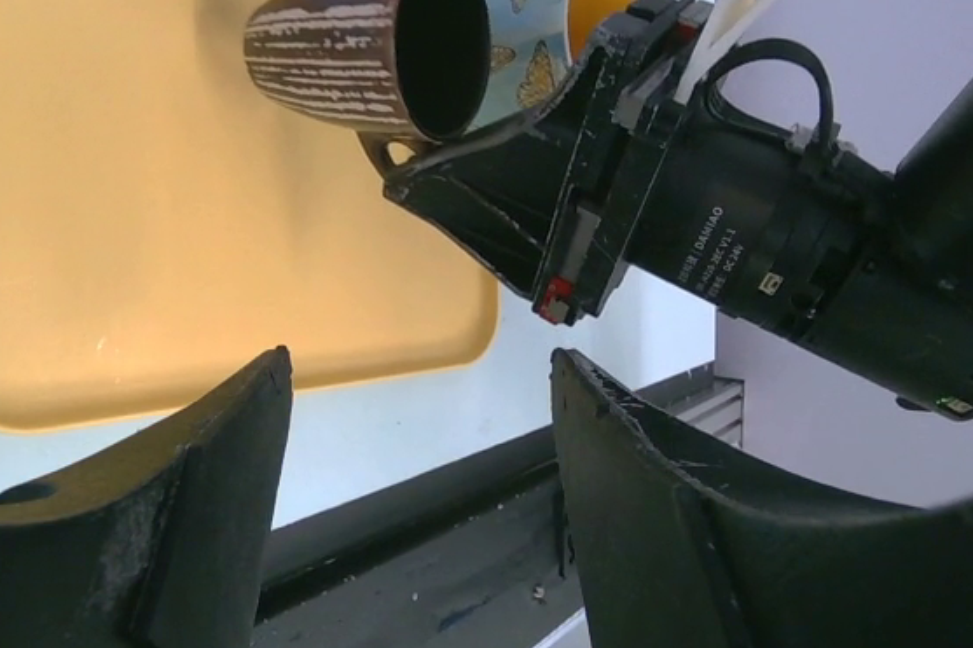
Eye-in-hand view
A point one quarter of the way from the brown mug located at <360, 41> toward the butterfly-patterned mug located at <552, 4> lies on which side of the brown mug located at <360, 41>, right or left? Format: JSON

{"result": "right"}

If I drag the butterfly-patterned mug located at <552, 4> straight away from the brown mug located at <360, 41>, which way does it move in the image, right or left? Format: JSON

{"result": "right"}

